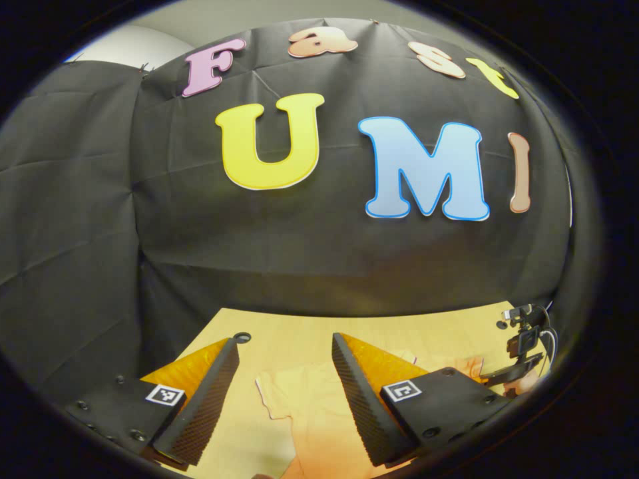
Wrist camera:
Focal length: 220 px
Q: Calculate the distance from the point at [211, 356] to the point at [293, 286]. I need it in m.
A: 0.576 metres or so.
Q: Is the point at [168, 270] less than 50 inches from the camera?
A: Yep
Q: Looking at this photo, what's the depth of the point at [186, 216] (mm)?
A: The point at [186, 216] sits about 670 millimetres away.
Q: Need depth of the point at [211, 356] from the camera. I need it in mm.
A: About 100 millimetres.
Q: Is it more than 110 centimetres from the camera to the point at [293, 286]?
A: Nope
